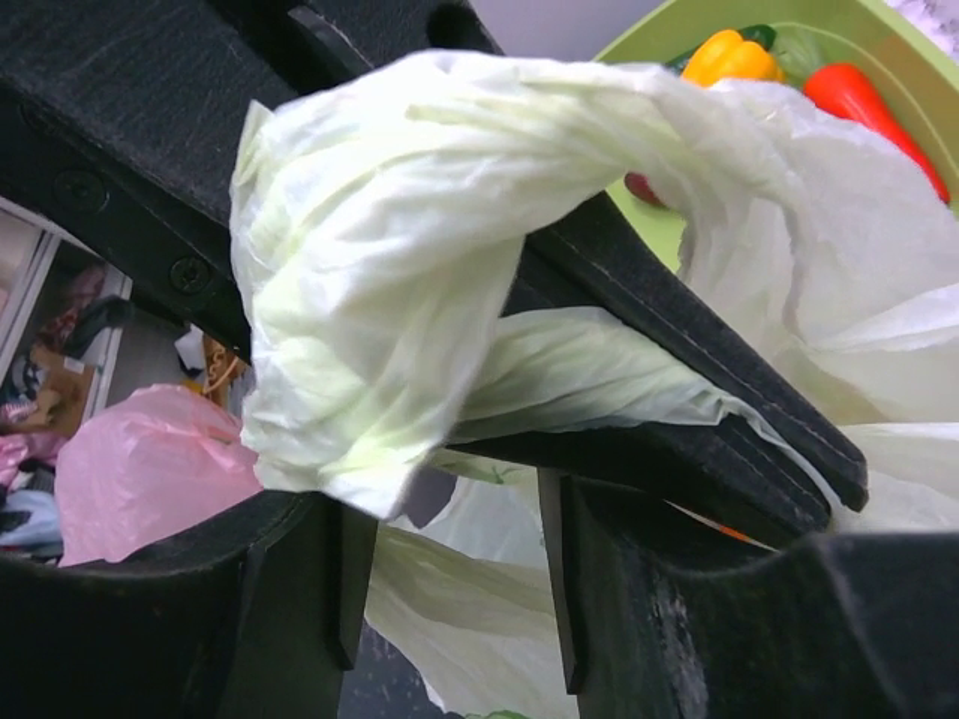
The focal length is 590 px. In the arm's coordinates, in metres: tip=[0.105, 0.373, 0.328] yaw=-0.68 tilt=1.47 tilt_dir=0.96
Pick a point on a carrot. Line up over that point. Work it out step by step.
Carrot: at (841, 90)
Going straight down, the gripper lands at: (459, 440)
Error right in the image ~ 0.149 m
Error up in the image ~ 0.334 m
Image right, in the arm's axes = (cos(yaw), sin(yaw)) = (cos(-0.68), sin(-0.68)) = (0.778, -0.629)
Image up, in the arm's axes = (-sin(yaw), cos(yaw)) = (0.629, 0.778)
Move = error right * image right + error up * image up = 0.149 * (0.778, -0.629) + 0.334 * (0.629, 0.778) = (0.326, 0.166) m
Target = tip + move = (0.105, 0.373) + (0.326, 0.166) = (0.431, 0.539) m
Distance to move = sqrt(0.326**2 + 0.166**2) = 0.366 m
Lined up before moving (within 0.02 m)? 0.366 >= 0.02, so no
